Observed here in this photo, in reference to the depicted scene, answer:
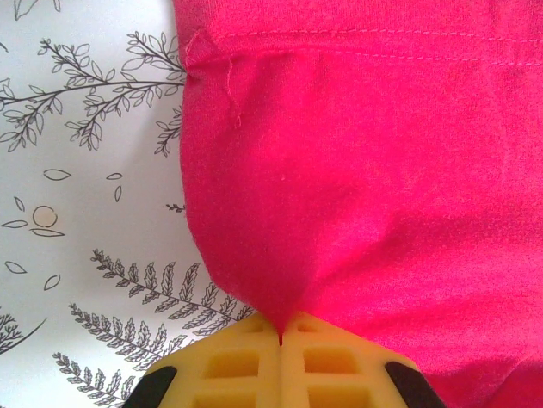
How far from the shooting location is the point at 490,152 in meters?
0.107

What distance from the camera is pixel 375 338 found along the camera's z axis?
0.354 ft

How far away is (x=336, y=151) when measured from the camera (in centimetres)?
10.3

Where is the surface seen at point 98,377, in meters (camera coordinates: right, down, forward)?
(-0.059, 0.059, 0.114)

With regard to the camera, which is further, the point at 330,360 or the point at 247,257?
the point at 247,257

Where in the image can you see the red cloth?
[357,170]

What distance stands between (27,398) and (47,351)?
1.8 centimetres

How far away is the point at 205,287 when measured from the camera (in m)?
0.112

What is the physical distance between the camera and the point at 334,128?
103mm

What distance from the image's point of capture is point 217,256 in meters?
0.104

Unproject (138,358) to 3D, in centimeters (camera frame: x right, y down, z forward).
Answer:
(-4.5, 5.3, 11.4)

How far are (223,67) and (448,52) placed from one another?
2.79 inches

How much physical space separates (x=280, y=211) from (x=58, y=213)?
0.235 ft

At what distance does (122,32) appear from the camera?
0.103 metres

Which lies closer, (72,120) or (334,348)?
(334,348)

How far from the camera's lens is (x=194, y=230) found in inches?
4.27

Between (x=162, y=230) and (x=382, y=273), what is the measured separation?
7.1 centimetres
